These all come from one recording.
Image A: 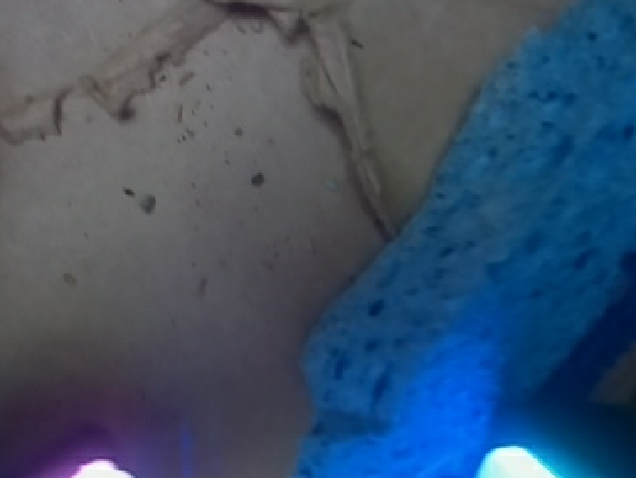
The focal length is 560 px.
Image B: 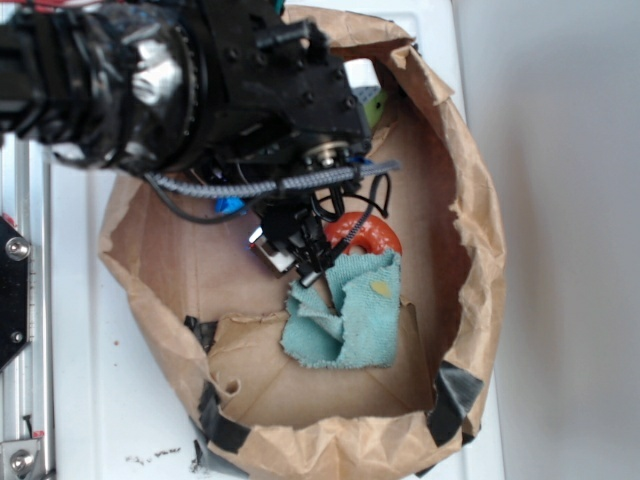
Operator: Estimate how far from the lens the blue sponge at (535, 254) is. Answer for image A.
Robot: The camera is separated from the blue sponge at (535, 254) by 0.077 m.
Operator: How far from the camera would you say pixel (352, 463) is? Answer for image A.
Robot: The distance between the lens and pixel (352, 463) is 0.084 m.
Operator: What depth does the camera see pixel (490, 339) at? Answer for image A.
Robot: The depth of pixel (490, 339) is 0.080 m.
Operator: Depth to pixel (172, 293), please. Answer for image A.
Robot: The depth of pixel (172, 293) is 0.084 m.
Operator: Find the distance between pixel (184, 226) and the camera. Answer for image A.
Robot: Measured from the camera, pixel (184, 226) is 0.083 m away.
